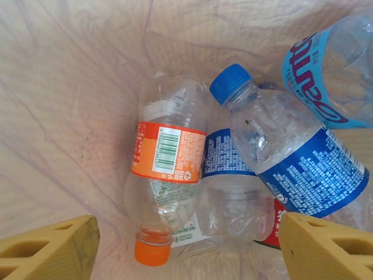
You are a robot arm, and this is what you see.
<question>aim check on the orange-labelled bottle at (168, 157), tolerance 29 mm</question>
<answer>yes</answer>
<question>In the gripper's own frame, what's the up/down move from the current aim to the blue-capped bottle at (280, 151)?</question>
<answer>4 mm up</answer>
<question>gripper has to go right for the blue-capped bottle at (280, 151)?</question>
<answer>yes</answer>
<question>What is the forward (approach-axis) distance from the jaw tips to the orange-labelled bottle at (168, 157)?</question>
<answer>~76 mm</answer>
